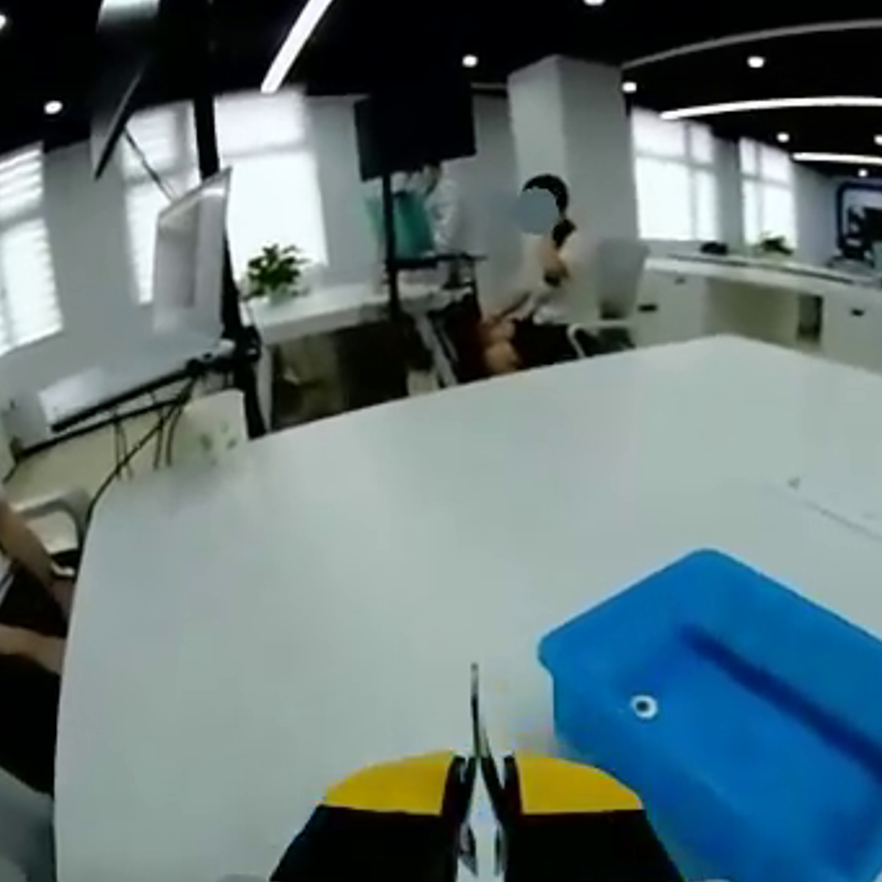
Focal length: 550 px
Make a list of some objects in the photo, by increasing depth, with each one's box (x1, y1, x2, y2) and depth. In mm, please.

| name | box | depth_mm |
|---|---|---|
| computer monitor | [153, 168, 230, 341] | 647 |
| computer monitor | [354, 72, 476, 181] | 1479 |
| gray mesh chair | [569, 238, 649, 357] | 2059 |
| green potted plant | [246, 246, 308, 300] | 2683 |
| white cabinet | [636, 272, 709, 347] | 2989 |

